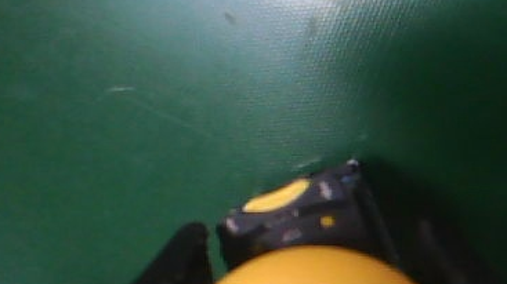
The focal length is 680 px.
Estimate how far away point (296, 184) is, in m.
0.120
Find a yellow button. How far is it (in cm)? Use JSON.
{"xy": [278, 199], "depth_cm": 11.5}
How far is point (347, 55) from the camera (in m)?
0.152
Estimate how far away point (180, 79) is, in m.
0.158
